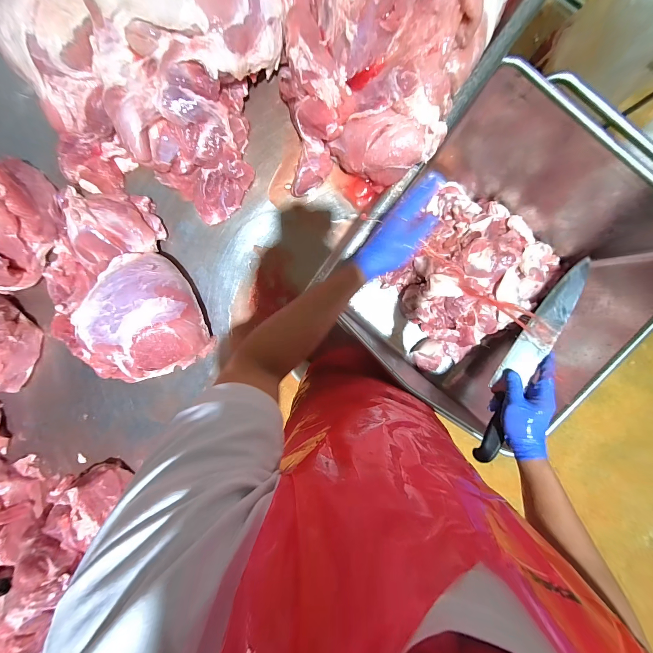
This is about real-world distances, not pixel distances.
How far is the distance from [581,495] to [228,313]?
1727mm

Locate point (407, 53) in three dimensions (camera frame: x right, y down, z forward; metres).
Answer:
(0.117, -0.392, 0.402)

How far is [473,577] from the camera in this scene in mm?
168

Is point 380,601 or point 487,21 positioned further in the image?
point 487,21

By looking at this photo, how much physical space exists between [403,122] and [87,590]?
566mm

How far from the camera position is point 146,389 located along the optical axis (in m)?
0.584

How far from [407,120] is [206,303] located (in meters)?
0.465

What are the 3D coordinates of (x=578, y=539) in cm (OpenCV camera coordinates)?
(31.9, 26.9, 35.4)

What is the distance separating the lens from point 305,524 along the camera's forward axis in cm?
17.1

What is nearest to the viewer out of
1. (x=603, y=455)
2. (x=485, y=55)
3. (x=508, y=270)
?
(x=485, y=55)

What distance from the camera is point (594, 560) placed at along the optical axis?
34.0cm

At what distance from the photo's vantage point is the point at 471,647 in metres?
0.129

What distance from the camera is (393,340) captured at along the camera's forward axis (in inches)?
44.33

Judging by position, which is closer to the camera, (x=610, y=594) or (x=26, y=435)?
(x=610, y=594)

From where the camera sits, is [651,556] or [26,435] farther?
[651,556]

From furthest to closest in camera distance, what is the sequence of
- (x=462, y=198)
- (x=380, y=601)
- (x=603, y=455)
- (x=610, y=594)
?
1. (x=603, y=455)
2. (x=462, y=198)
3. (x=610, y=594)
4. (x=380, y=601)

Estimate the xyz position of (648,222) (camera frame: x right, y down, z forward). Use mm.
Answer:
(810, -261, 705)

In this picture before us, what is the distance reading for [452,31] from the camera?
38.3 cm

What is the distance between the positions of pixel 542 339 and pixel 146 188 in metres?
0.762

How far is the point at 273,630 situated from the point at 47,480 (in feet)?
2.661

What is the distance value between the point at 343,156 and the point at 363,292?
68.7 centimetres

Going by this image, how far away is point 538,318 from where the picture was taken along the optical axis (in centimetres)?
45.9

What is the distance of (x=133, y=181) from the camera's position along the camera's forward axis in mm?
537
